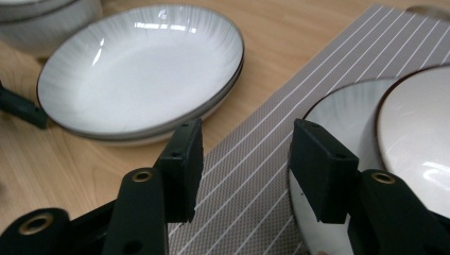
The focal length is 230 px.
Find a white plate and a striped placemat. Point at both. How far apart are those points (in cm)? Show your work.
White plate: pixel (142, 71), depth ~ 23.5 cm
Striped placemat: pixel (394, 43), depth ~ 25.2 cm
Gap across the image ~ 27.3 cm
Depth gap = 25.2 - 23.5 = 1.7 cm
Total distance = sqrt(gap across the image**2 + depth gap**2) = sqrt(27.3**2 + 1.7**2) = 27.4 cm
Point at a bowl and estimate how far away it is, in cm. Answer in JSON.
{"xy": [35, 34], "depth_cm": 21.9}
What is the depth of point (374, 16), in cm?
28.8
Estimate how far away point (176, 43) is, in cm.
25.5
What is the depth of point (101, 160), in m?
0.19
